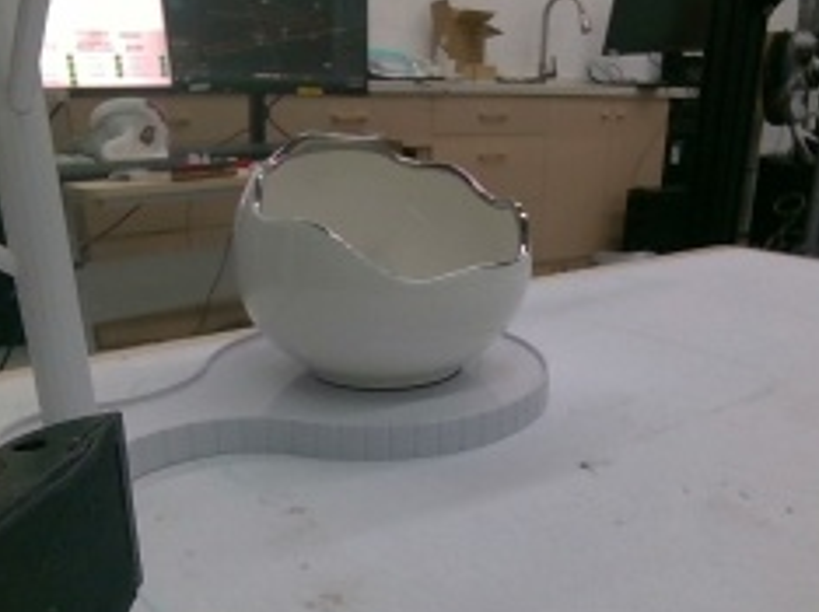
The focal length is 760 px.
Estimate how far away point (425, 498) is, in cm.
27.5
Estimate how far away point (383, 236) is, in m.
0.396
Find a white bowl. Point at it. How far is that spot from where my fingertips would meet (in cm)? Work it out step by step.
Where the fingertips would meet: pixel (485, 449), depth ≈ 11.2 cm
White bowl: pixel (362, 306), depth ≈ 30.2 cm
Ahead = object depth − fingertip depth = 30.2 − 11.2 = 19.0 cm
Right of the fingertips ≈ -3.1 cm
Down from the fingertips ≈ -4.6 cm
Total distance = √(ahead² + right² + down²) = √(19.0² + (-3.1)² + (-4.6)²) = 19.8 cm
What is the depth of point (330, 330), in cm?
30.9
